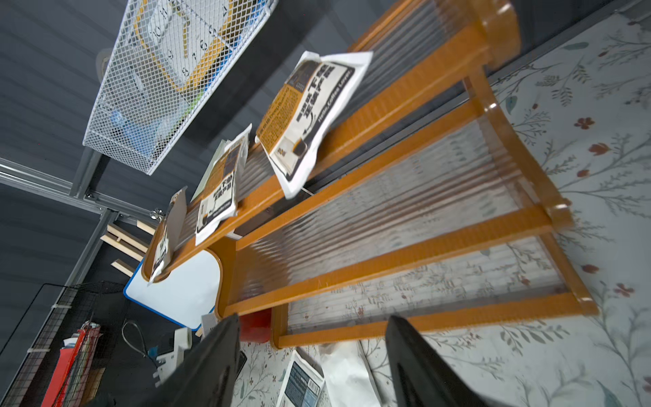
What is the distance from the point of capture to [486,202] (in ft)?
1.11

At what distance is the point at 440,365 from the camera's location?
6.9 centimetres

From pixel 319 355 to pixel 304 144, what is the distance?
1.388ft

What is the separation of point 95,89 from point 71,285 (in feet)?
1.65

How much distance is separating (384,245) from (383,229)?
0.099 feet

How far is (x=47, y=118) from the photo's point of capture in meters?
0.50

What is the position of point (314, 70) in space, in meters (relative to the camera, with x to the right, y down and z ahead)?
(-0.001, -0.091, 0.173)

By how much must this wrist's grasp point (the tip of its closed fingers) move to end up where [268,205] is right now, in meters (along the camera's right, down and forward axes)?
(-0.043, -0.046, 0.110)

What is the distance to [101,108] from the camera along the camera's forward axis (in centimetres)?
33.0

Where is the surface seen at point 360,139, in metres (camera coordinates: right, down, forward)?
(0.030, -0.037, 0.152)

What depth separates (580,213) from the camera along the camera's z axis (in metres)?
0.27

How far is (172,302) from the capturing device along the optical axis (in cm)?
59.1

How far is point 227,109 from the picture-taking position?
484 millimetres

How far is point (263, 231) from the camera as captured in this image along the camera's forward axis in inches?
17.63

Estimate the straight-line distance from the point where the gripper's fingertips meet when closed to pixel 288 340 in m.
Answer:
0.44

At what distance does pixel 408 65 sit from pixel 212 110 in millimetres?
451

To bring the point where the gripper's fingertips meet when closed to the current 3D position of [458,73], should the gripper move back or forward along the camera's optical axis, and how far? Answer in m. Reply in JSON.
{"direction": "forward", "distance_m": 0.022}

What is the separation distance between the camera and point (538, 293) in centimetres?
26.7

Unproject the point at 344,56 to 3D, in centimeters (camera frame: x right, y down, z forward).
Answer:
(1.9, -8.8, 15.0)

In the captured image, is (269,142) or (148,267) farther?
(148,267)

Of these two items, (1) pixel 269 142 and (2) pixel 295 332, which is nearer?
(1) pixel 269 142

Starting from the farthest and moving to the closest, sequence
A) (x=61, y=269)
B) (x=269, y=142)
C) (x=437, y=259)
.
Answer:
(x=61, y=269) → (x=437, y=259) → (x=269, y=142)

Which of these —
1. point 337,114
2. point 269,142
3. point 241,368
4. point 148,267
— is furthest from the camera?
point 241,368

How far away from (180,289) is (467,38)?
0.69m

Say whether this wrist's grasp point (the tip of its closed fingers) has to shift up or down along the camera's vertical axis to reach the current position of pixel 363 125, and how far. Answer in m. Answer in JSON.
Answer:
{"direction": "up", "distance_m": 0.096}

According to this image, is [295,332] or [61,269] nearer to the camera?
[295,332]

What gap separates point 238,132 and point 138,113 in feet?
0.68
